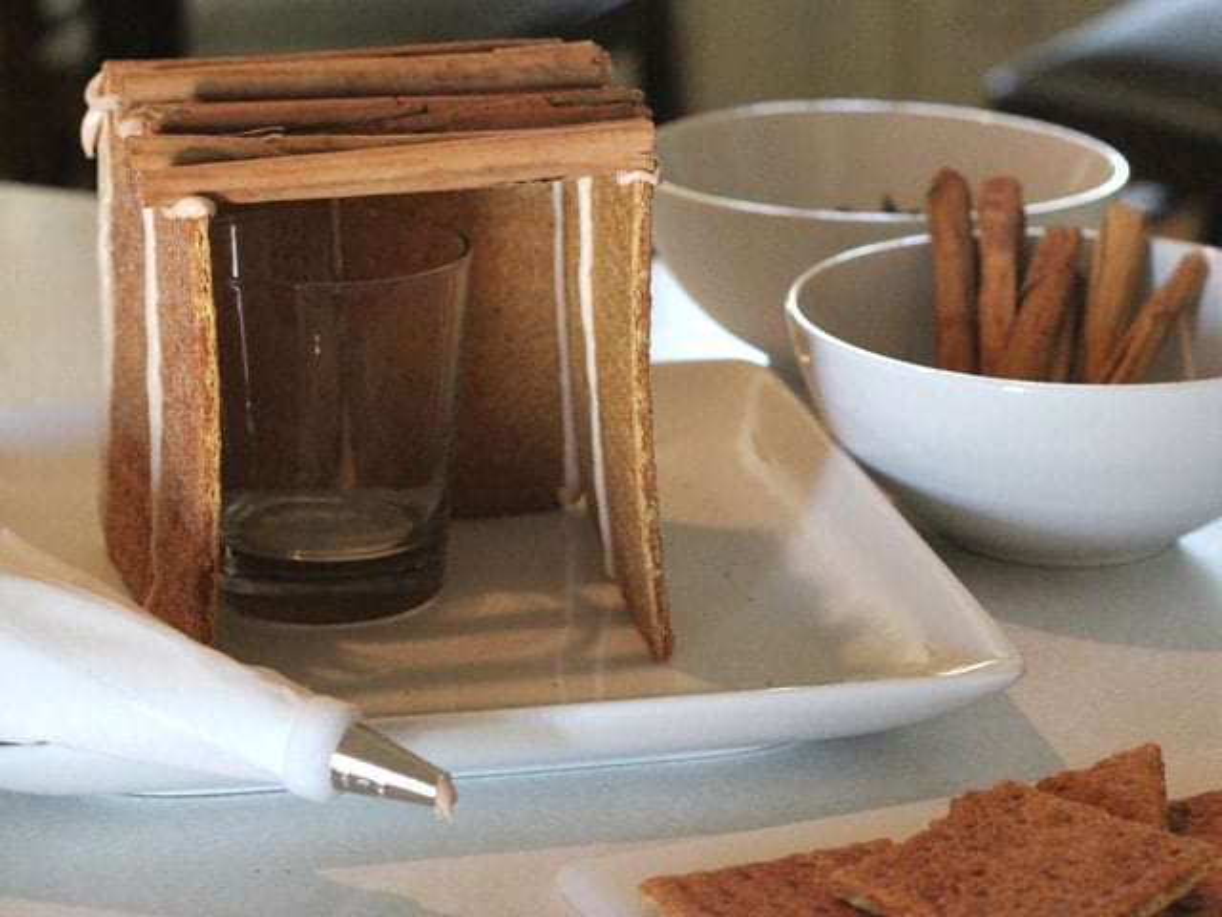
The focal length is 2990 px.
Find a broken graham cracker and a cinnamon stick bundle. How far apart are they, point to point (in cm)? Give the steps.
Broken graham cracker: pixel (1117, 784), depth ≈ 50.3 cm
Cinnamon stick bundle: pixel (413, 169), depth ≈ 53.5 cm
Offset in the image plane ≈ 16.1 cm
Depth offset = 53.5 - 50.3 = 3.2 cm
Distance = sqrt(offset in the image plane^2 + depth offset^2) = sqrt(16.1^2 + 3.2^2) = 16.4 cm
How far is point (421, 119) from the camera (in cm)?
55.0
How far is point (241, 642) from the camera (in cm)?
58.4
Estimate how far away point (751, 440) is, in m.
0.683
